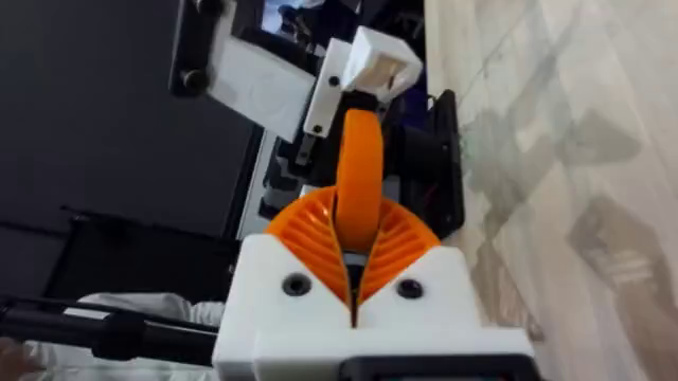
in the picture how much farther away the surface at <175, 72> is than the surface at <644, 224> 3.8 inches more distance.
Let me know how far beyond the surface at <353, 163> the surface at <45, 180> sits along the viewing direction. 49.1 inches behind.
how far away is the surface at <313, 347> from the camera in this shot Estimated at 4.4 inches.
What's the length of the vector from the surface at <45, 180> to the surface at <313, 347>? 67.1 inches
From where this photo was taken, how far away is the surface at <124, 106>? Roughly 59.6 inches.
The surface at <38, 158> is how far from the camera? It's 56.2 inches away.
